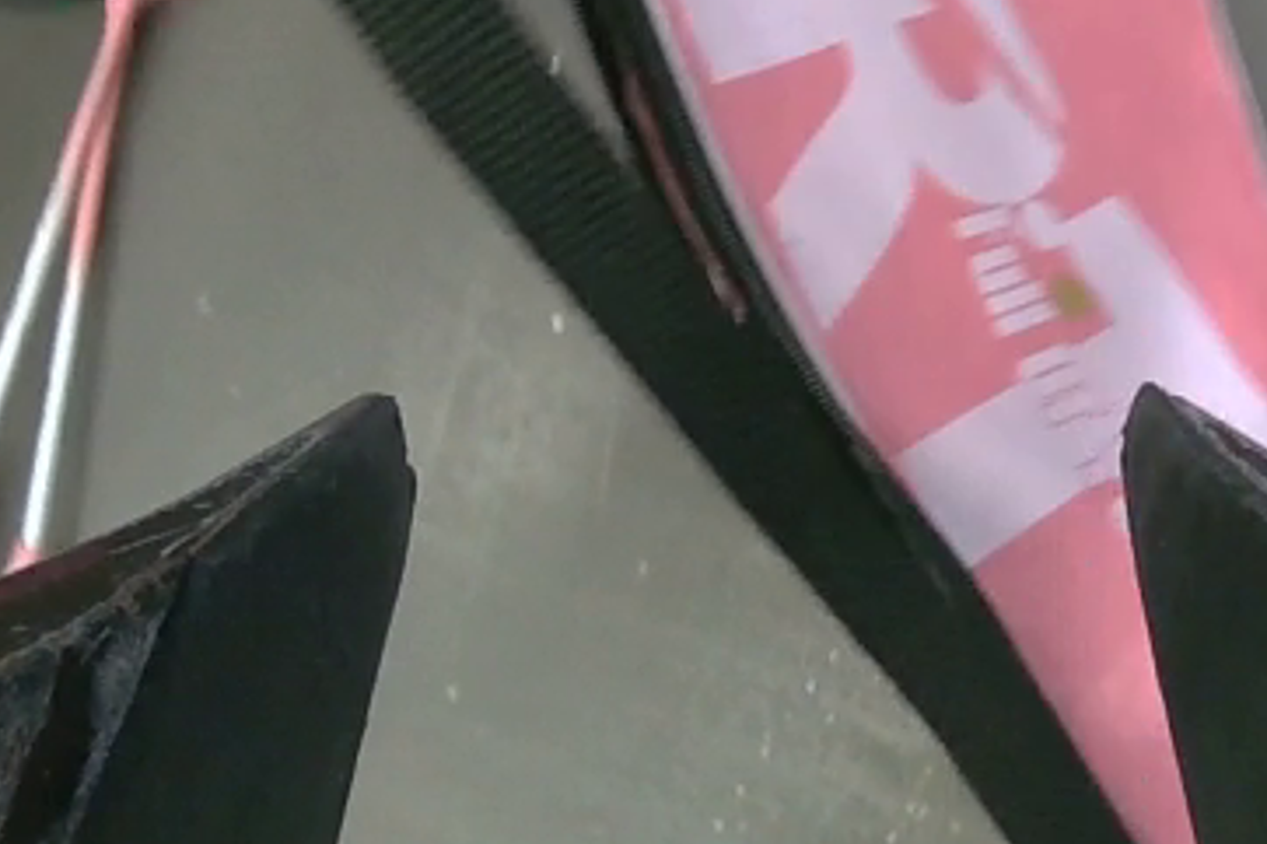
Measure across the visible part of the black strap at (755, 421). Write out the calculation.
Physical size ~ 1.6 cm
Opposite edges: (705, 461), (807, 381)
Size in the image = sqrt((807 - 705)**2 + (461 - 381)**2) = 130 px
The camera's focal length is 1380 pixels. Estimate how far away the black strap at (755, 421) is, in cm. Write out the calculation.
Distance = focal length * physical size / size in the image = 1380 * 1.6 / 130 = 17.0 cm
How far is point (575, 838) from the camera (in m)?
0.426
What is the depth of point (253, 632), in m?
0.105
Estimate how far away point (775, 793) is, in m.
0.410
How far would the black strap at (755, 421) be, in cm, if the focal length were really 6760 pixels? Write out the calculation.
Distance = focal length * physical size / size in the image = 6760 * 1.6 / 130 = 83.2 cm
